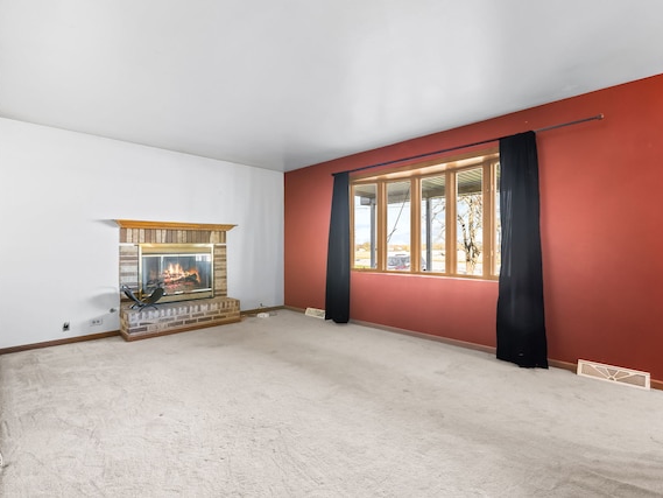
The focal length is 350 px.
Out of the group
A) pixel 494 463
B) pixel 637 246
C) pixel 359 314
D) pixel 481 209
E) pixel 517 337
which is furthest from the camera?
pixel 359 314

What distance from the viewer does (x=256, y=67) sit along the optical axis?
110 inches

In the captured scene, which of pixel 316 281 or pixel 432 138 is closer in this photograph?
pixel 432 138

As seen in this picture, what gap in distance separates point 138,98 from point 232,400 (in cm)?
291

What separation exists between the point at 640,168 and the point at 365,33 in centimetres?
259

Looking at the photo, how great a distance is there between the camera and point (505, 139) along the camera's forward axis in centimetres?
359

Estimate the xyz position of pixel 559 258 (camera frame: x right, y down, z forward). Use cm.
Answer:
(225, 9, 333)

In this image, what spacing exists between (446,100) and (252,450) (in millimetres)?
3308

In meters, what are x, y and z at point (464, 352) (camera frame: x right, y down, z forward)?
(1.48, 1.15, 3.82)

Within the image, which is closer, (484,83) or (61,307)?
(484,83)

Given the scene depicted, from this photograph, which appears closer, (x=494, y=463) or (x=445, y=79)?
(x=494, y=463)

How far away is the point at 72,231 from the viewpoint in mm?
4426

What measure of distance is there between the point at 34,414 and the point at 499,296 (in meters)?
4.04

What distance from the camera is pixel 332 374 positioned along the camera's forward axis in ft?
10.5

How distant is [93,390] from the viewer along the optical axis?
2923 millimetres

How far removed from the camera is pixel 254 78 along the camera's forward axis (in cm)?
299

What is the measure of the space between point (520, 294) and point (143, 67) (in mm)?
3927

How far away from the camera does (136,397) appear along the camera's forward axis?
9.09 ft

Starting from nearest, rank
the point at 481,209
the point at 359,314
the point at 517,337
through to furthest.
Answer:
the point at 517,337 < the point at 481,209 < the point at 359,314

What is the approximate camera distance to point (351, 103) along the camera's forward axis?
3.46 meters

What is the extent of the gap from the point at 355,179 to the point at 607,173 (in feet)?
10.4

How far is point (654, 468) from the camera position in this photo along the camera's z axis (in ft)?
5.83

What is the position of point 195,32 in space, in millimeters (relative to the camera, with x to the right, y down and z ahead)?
(-906, -1448, 2379)
